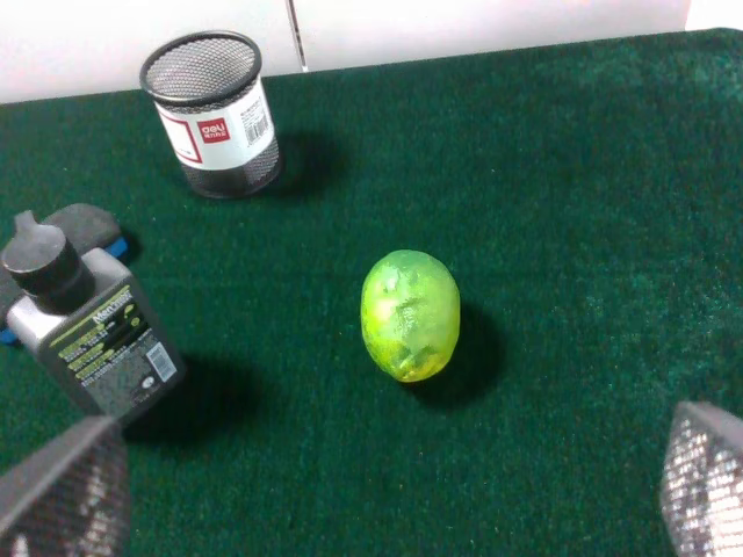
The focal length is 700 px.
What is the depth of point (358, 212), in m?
0.534
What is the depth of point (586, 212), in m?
0.506
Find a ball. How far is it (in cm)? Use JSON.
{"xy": [410, 315], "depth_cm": 39.3}
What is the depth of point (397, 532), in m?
0.374
